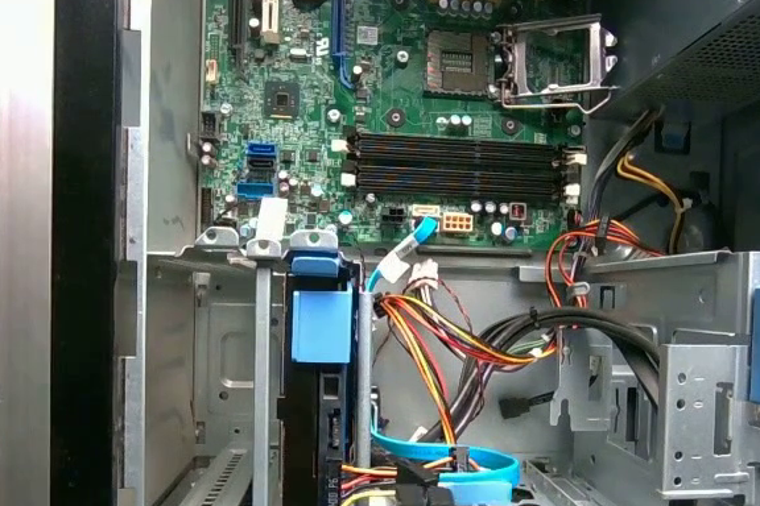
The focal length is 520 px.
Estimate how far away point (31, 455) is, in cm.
33.2
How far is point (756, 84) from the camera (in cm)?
29.9
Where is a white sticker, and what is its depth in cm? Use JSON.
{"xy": [367, 34], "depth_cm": 33.0}
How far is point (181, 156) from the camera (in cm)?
28.7
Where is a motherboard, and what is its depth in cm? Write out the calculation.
Location: (350, 100)
Opposite edges: (201, 114), (581, 118)
Span in the image = sqrt((581 - 201)^2 + (118 - 114)^2) = 380 px
Physical span: about 24.2 cm
Distance from the camera = focal length * physical span / span in the image = 520 * 24.2 / 380 = 33.1 cm
